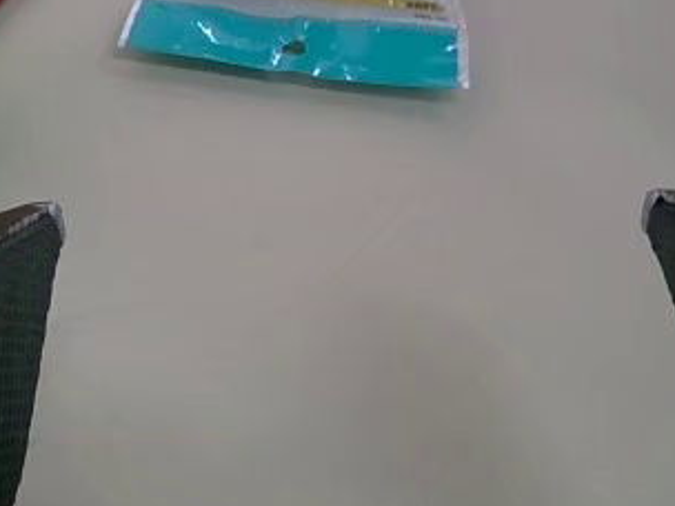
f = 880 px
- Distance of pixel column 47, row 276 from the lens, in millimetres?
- 95 mm.
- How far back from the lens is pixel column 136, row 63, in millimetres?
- 171 mm.
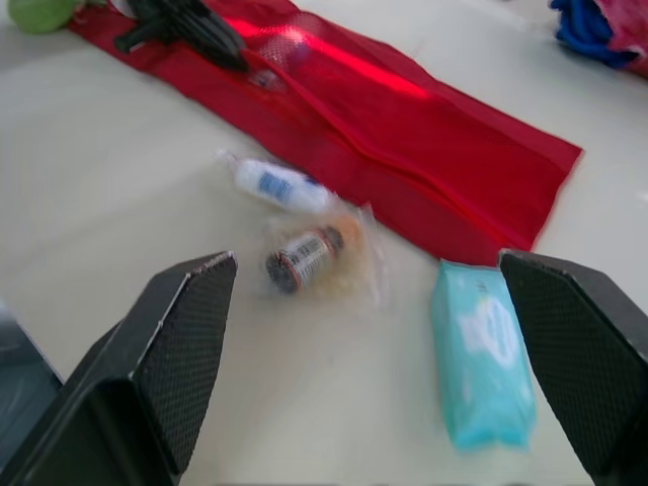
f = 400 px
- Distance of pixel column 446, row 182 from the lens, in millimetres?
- 282 mm.
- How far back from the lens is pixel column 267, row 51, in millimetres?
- 332 mm.
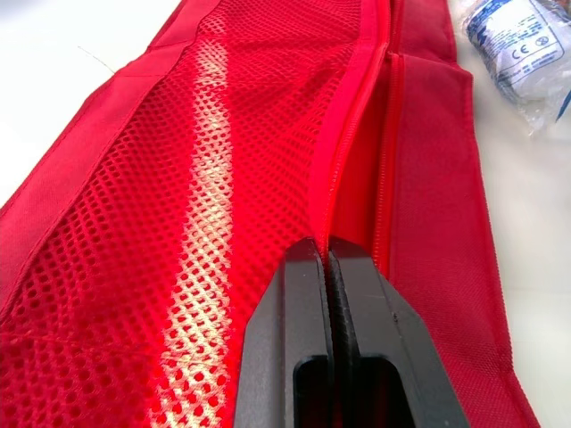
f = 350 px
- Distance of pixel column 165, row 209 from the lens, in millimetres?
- 127 mm.
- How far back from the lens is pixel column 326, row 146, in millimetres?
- 119 mm.
